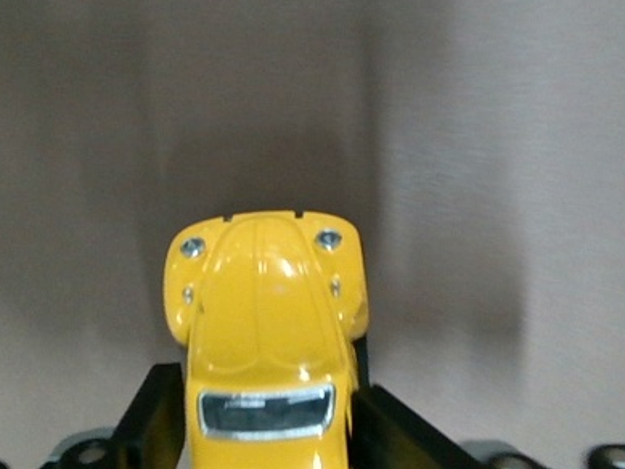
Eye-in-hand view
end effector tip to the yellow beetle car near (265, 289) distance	0.05 meters.
